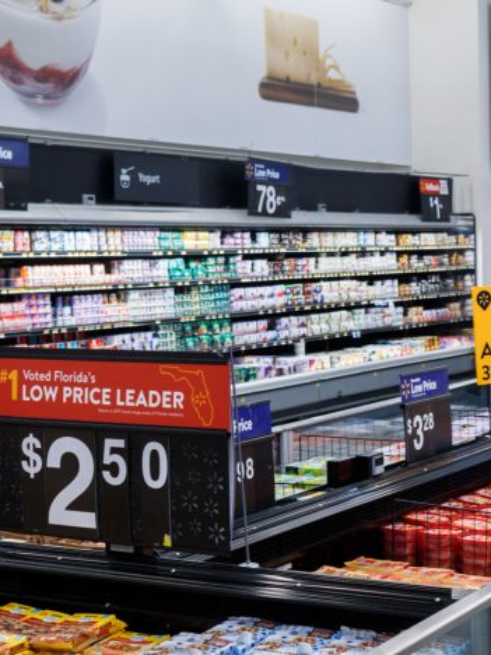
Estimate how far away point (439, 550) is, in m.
4.047
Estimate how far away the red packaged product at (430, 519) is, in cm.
419.5
